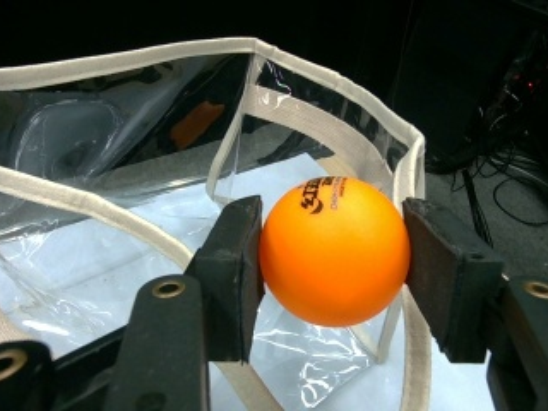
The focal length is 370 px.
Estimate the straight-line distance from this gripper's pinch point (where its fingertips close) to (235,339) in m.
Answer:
0.05

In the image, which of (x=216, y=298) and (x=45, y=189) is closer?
(x=216, y=298)

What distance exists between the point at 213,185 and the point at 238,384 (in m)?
0.26

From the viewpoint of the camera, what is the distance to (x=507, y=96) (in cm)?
151.9

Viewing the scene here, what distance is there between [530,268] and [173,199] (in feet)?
4.18

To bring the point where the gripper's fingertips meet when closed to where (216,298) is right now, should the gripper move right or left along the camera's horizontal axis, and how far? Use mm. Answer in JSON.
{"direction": "left", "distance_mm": 29}

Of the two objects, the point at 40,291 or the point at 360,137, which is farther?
the point at 40,291

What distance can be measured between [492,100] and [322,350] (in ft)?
5.27

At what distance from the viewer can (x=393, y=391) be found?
0.29m

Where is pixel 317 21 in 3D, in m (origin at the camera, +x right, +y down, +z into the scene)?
(0.137, -0.571, 1.142)

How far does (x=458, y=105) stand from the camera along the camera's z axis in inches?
54.18

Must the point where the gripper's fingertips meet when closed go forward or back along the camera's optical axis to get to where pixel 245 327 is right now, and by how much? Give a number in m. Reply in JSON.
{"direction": "back", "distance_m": 0.032}

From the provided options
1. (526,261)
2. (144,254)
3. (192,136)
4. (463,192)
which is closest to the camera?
(192,136)

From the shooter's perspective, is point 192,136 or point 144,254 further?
point 144,254

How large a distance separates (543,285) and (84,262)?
0.36 meters

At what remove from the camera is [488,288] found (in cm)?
6.9

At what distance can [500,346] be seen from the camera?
0.07 metres

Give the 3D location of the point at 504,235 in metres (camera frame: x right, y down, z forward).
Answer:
(0.844, 0.110, 1.296)

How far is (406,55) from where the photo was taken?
1279 mm

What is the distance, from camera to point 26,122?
8.43 inches

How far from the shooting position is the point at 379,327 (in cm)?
31.4

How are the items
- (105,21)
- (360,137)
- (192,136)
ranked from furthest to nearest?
1. (105,21)
2. (192,136)
3. (360,137)

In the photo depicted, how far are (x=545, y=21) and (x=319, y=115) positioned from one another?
851mm

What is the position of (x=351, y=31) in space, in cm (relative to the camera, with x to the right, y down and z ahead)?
(25.5, -56.6, 119.2)

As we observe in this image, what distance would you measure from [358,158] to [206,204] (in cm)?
20.8

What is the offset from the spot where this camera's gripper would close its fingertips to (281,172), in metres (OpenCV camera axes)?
(-0.007, -0.051, 0.361)

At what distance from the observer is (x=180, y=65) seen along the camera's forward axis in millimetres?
262
